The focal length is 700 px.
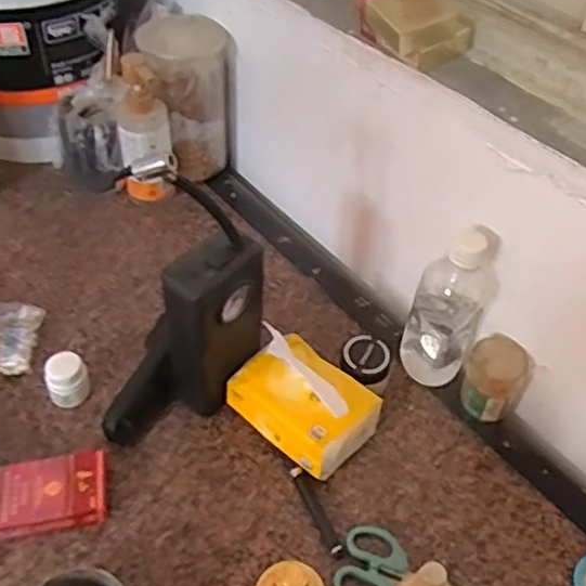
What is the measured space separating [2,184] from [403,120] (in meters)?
0.52

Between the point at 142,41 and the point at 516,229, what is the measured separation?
48.2 centimetres

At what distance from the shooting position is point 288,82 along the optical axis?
0.77m

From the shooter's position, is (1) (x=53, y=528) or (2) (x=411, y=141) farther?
(2) (x=411, y=141)

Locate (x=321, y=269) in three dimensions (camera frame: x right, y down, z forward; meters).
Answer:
(0.033, -0.028, 0.811)

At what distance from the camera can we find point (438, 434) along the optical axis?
0.67 m

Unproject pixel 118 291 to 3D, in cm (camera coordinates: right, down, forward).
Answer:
(-19.1, -0.2, 76.9)

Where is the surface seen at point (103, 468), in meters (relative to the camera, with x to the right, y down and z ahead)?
(-0.162, 0.149, 0.612)

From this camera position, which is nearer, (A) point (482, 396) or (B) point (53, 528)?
(B) point (53, 528)

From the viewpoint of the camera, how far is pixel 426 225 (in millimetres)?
691

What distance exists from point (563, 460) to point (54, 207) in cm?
63.6

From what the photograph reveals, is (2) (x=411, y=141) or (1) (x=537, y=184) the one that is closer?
(1) (x=537, y=184)

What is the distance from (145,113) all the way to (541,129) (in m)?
0.44

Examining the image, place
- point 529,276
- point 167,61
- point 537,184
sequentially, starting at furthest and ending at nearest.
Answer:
1. point 167,61
2. point 529,276
3. point 537,184

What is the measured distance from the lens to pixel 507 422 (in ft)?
2.24

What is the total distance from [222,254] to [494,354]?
267 mm

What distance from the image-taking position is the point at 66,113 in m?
0.81

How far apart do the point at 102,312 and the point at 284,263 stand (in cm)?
20.9

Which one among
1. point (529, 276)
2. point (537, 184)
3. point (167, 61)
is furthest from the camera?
point (167, 61)

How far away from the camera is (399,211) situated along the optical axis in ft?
2.32

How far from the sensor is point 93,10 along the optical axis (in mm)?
799

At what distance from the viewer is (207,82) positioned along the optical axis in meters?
0.80

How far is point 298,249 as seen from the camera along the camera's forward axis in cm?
83.4
